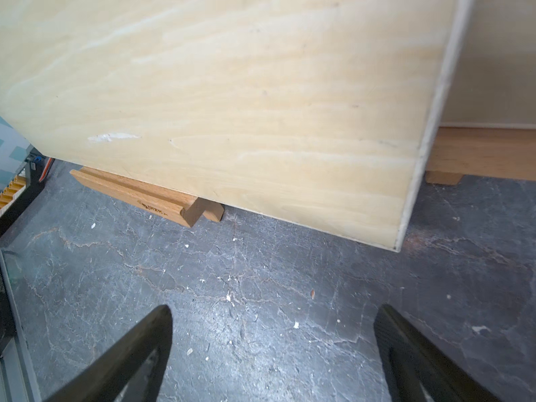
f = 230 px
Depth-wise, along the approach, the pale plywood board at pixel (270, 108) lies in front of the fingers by 0.029 metres.
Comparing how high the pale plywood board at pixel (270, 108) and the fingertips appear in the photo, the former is higher.
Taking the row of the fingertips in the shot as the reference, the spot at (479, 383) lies below it.
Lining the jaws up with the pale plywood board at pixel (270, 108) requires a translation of 0.003 metres left and 0.077 metres up.
